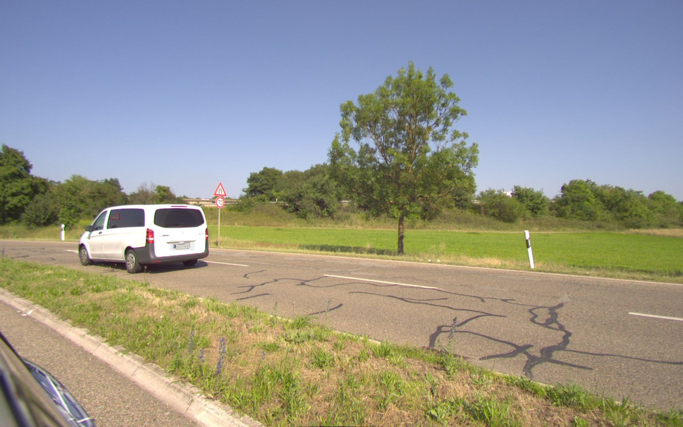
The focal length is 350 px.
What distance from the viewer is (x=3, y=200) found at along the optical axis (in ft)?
115

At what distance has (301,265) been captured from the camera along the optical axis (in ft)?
35.0

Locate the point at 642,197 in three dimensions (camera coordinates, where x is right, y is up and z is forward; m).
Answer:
(66.24, 3.08, 76.69)

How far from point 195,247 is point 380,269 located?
4.94 m

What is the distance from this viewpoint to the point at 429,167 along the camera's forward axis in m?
12.9

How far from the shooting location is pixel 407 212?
15074 mm

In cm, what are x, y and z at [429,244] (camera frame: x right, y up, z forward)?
(681, -227, 2593)

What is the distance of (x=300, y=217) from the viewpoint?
59140 millimetres

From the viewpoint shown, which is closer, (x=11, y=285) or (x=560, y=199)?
(x=11, y=285)

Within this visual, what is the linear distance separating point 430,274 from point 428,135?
20.3 ft

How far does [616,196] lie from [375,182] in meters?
78.2

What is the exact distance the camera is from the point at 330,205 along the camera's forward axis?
5984 cm

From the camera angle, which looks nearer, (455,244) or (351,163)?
(351,163)

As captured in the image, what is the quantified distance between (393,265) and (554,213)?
223 feet

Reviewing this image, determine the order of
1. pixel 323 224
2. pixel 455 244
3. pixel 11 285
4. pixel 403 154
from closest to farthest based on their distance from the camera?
1. pixel 11 285
2. pixel 403 154
3. pixel 455 244
4. pixel 323 224

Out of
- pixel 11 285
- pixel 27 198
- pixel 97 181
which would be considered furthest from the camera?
pixel 97 181

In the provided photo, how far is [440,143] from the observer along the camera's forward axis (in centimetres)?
1415

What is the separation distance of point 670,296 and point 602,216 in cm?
7258

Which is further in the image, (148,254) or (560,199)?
(560,199)

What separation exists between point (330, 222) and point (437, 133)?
44535 mm

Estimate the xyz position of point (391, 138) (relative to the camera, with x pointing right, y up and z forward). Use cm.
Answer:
(262, 337, 1684)

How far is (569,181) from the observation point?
73303 millimetres

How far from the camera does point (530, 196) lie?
65.7 m
